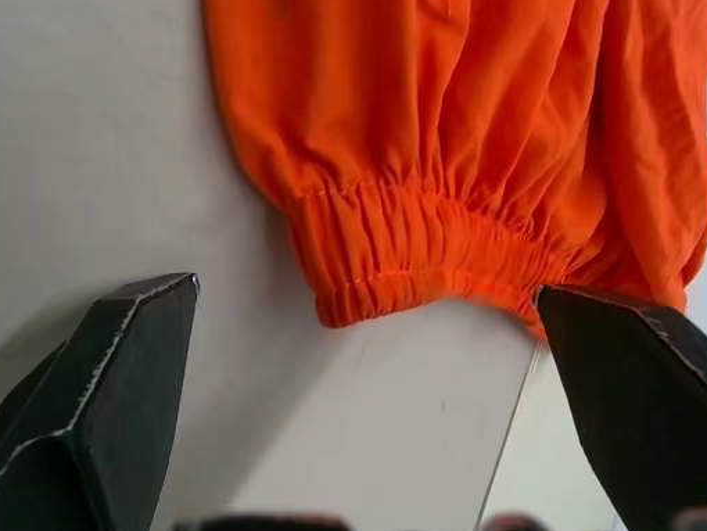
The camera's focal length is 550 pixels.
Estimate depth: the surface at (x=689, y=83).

18.5 cm

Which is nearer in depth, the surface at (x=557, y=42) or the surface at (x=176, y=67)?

The surface at (x=176, y=67)

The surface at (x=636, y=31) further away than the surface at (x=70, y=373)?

Yes

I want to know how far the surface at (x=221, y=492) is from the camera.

12.0 cm

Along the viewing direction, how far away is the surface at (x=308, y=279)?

10.7 cm

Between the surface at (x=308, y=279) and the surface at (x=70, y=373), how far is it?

5.2 cm

